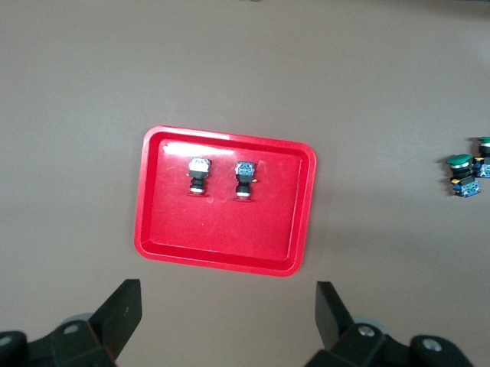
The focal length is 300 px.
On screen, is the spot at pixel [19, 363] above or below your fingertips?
In the shot, the spot at pixel [19, 363] is below the fingertips.

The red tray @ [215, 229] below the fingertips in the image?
No.

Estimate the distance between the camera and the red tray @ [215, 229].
It's 0.608 metres away.

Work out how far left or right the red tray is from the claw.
0.056 metres left or so.

